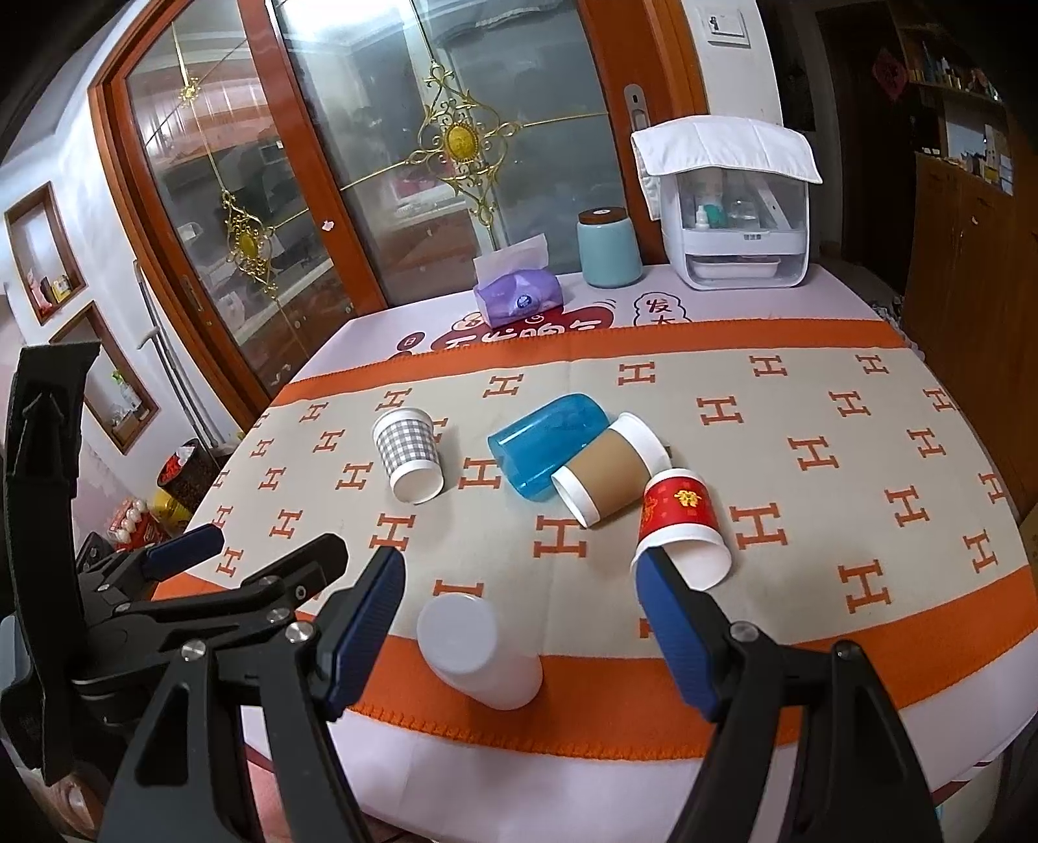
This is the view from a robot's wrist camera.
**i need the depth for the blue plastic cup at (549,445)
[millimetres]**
Approx. 346 millimetres

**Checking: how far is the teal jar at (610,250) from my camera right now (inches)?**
Approx. 24.0 inches

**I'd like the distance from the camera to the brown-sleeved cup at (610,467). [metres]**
Approx. 0.305 metres

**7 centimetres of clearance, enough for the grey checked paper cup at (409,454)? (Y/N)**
Y

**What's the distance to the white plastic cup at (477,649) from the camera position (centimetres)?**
Approx. 19.1 centimetres

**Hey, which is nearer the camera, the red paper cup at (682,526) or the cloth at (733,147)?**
The red paper cup

